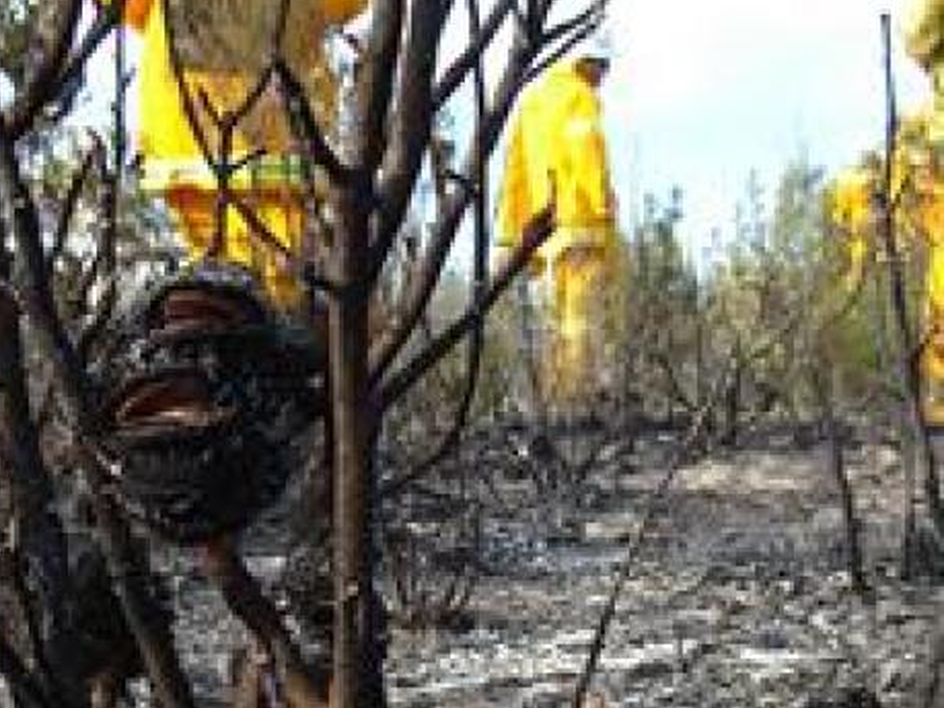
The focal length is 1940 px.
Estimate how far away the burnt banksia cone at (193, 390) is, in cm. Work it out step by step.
Edge pixels: (205, 266), (205, 546)
Physical size ≈ 16.2 cm
Apparent size = 546 - 266 = 280 px
Distance from the camera = focal length * physical size / apparent size = 1940 * 16.2 / 280 = 112.2 cm
